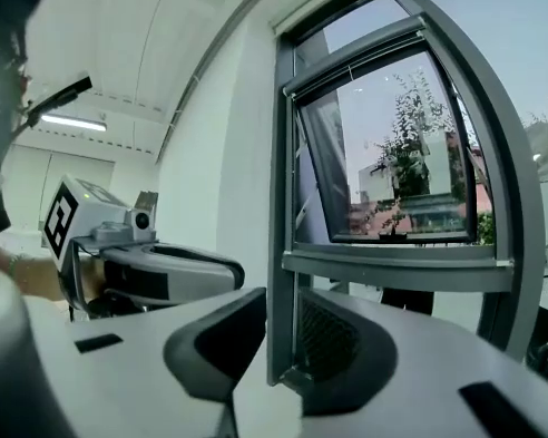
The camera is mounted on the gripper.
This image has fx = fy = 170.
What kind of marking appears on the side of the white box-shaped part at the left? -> A black-and-white square fiducial marker
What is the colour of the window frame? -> Dark grey
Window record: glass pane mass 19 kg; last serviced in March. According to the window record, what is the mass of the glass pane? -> The recorded mass of the glass pane is 19 kg.
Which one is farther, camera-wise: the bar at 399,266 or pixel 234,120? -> pixel 234,120
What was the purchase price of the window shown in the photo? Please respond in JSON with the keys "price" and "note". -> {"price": null, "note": "The purchase price of the window cannot be determined from the photo."}
